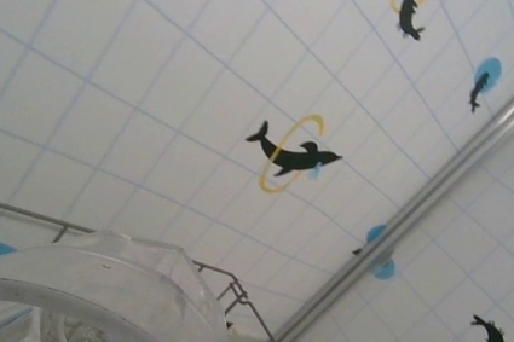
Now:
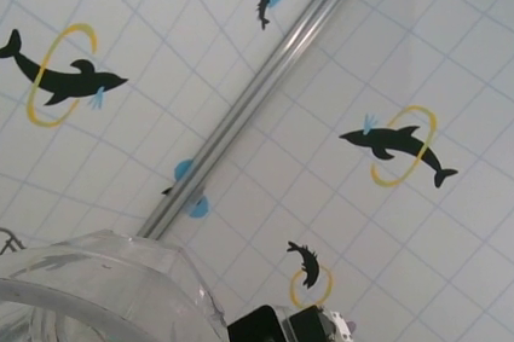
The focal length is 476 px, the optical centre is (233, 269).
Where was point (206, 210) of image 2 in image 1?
[392, 273]
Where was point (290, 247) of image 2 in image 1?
[475, 320]
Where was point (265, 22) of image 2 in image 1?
[475, 106]
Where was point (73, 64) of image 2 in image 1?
[302, 145]
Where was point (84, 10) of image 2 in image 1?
[319, 104]
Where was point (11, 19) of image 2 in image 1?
[265, 114]
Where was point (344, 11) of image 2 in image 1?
out of view
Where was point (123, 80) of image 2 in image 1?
[339, 157]
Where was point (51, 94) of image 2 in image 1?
[280, 168]
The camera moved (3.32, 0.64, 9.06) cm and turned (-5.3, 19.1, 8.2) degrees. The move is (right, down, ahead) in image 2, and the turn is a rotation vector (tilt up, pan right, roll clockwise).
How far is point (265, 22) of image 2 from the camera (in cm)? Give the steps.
Match in image 1: (475, 106)
Lens distortion: small
Without the rotation = (475, 106) rotated by (5.3, -19.1, -8.2) degrees = (278, 53)
Shift in y = 53 − 22 = 31 px
Pixels from centre = 53 − 269 = -216 px
Depth = (focal length × move down − pixels from centre × move ahead) ÷ shift = (476 × 0.64 − (-216) × 9.06) ÷ 31 = (304.64 − (-1956.96)) ÷ 31 = 2261.6 ÷ 31 = 73.0 cm
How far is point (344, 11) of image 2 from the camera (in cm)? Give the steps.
Match in image 1: out of view, so can't triangulate
Depth ≈ 79.2 cm
